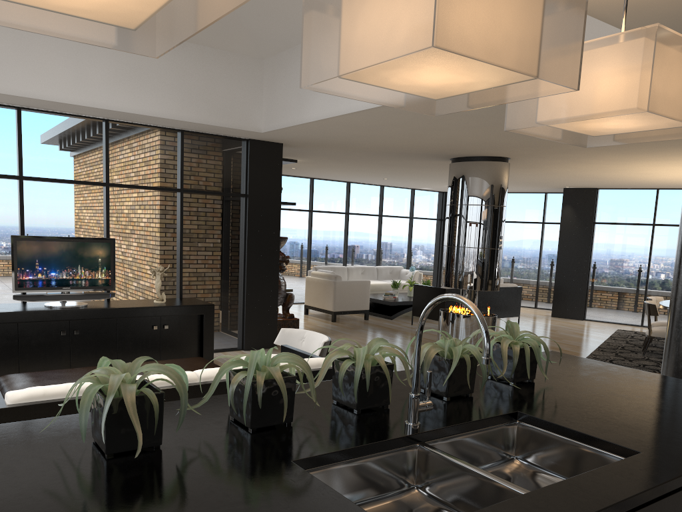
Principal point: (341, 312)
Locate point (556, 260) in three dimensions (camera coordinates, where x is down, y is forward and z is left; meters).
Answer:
(-1.22, 13.77, -5.04)

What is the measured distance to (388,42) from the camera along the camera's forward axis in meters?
1.37

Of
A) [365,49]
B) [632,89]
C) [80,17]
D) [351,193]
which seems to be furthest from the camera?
[351,193]

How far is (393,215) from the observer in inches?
560

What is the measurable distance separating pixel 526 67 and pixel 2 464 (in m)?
1.57

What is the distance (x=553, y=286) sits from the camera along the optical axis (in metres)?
13.9

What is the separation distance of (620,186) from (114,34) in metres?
11.8

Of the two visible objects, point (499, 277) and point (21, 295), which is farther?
point (499, 277)

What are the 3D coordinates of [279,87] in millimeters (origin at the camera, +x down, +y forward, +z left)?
(-2510, 6553, 687)

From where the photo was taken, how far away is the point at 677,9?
2.74m

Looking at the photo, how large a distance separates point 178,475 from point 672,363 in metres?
3.21

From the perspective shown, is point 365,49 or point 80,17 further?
point 365,49

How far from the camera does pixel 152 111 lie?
20.2 feet

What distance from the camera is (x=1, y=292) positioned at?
616cm

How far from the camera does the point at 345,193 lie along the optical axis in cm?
1334

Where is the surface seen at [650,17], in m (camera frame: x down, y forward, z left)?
(-1.43, 2.86, -1.50)

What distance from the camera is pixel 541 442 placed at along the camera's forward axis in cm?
191

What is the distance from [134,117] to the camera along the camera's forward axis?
6.31 m

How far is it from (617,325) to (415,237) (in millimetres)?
5138

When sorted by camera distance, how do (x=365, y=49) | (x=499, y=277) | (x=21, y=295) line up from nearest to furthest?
(x=365, y=49)
(x=21, y=295)
(x=499, y=277)

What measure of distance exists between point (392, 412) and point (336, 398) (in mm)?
196

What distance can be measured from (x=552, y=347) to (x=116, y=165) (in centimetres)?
668

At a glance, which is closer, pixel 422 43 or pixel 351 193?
pixel 422 43
